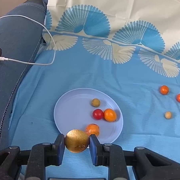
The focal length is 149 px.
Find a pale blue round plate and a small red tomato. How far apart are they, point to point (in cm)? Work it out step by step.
Pale blue round plate: at (69, 108), depth ≈ 43.5 cm
Small red tomato: at (97, 114), depth ≈ 41.8 cm
Difference in the image plane ≈ 8.2 cm
Depth difference = 43.5 - 41.8 = 1.7 cm
Straight-line distance = √(difference in the image plane² + depth difference²) = √(8.2² + 1.7²) = 8.4 cm
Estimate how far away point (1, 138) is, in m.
0.318
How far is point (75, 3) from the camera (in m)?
0.576
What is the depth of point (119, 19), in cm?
61.5
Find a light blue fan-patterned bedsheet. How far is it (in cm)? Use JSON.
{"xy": [121, 80], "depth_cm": 55.7}
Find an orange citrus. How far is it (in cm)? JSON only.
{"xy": [109, 115], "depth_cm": 41.6}
